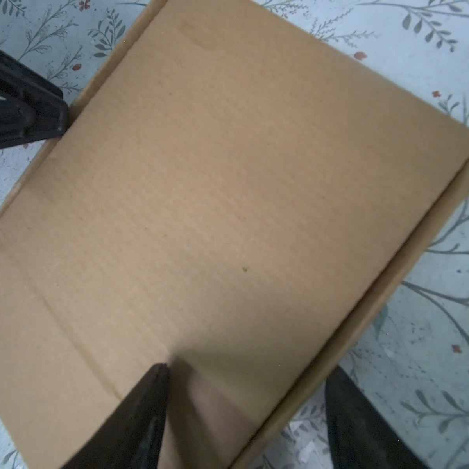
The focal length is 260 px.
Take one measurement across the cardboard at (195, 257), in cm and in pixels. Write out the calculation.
True size ≈ 15.7 cm
Edge pixels: (44, 145), (336, 362)
Size in pixels = √((336 − 44)² + (362 − 145)²) = 364 px
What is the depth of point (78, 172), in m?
0.121
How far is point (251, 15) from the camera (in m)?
0.116
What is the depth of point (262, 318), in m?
0.092
